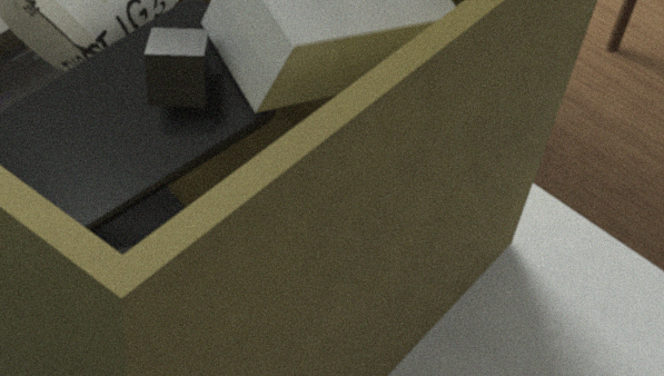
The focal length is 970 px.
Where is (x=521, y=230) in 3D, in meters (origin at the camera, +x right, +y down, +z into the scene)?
(0.113, 0.026, 0.587)

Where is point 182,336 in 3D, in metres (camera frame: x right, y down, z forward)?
(-0.044, 0.044, 0.283)

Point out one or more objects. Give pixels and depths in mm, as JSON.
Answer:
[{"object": "cube", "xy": [177, 67], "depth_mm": 383}, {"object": "block", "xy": [318, 17], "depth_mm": 385}]

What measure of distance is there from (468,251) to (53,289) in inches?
11.08

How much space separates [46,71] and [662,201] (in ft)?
5.034

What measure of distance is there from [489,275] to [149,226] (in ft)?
0.721

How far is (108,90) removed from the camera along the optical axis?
413 millimetres

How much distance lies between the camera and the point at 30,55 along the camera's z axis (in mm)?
541

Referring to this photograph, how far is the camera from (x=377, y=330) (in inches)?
17.49

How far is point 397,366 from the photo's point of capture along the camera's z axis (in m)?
0.506

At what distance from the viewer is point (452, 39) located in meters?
0.338

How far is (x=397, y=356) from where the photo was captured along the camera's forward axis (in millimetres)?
497

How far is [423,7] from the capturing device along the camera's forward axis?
1.368 feet

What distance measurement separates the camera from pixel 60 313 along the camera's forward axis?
0.273m
